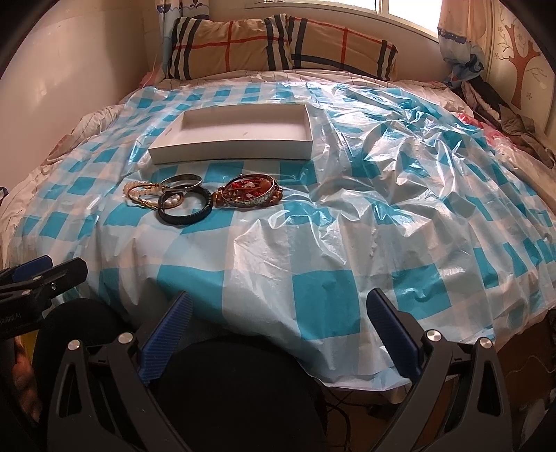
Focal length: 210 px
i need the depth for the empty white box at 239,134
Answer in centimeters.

39.1 cm

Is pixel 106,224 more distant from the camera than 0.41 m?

no

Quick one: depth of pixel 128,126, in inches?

19.5 in

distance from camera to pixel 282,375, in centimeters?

13.3 cm

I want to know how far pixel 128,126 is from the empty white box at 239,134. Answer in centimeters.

44.2 cm

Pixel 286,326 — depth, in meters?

0.146 m

